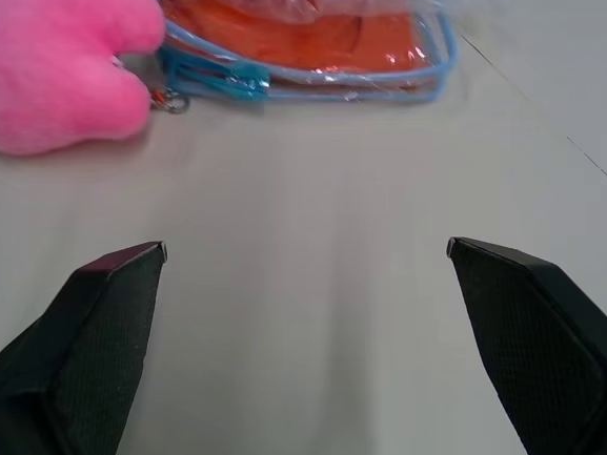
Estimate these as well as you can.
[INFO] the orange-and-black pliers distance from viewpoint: No orange-and-black pliers visible.
[INFO] the spot at [133, 97] depth (from camera): 17.0 cm.
[INFO] pixel of the pink plush charm: [49, 57]
[INFO] Euclidean the spot at [353, 225]–the spot at [332, 342]: 5.7 cm.
